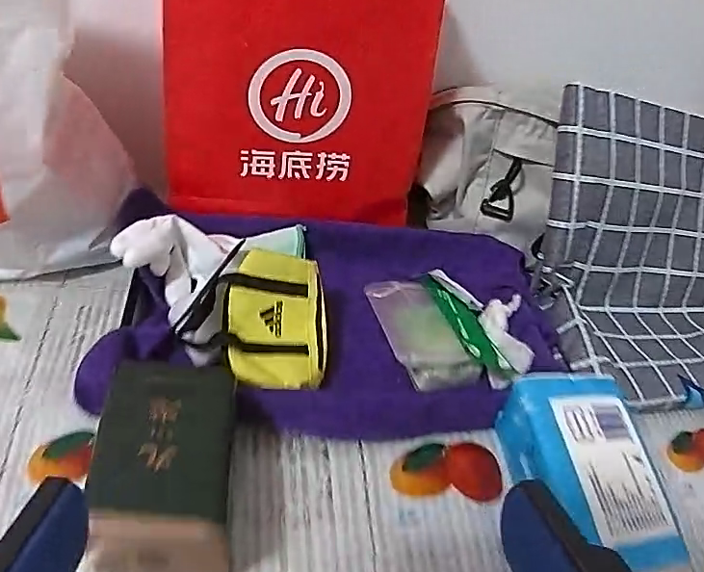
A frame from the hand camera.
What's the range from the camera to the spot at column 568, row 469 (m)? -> Estimated at 0.344 meters.
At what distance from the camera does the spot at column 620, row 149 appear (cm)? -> It's roughly 50.5 centimeters from the lens.
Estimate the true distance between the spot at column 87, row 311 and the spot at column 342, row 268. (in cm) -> 23.3 centimeters or so.
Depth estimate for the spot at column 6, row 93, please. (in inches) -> I'd estimate 13.7 inches.
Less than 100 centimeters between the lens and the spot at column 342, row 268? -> Yep.
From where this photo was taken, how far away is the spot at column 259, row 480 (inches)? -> Its depth is about 14.6 inches.
